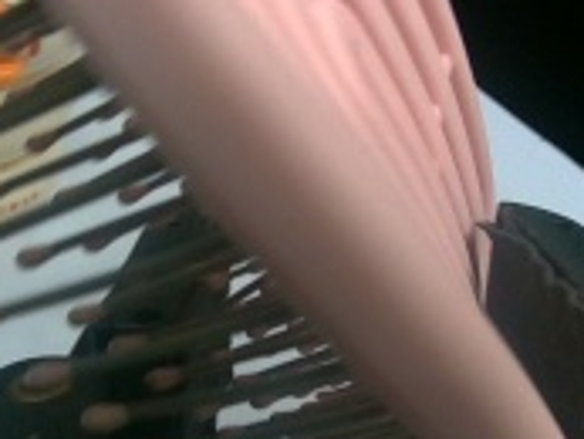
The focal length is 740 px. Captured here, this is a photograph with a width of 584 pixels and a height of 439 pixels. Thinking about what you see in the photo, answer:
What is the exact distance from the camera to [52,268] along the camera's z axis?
256mm

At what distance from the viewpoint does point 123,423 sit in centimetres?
7.0

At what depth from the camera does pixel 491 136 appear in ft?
1.530

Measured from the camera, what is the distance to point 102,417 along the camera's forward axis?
6.8cm

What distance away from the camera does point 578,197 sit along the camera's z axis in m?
0.449
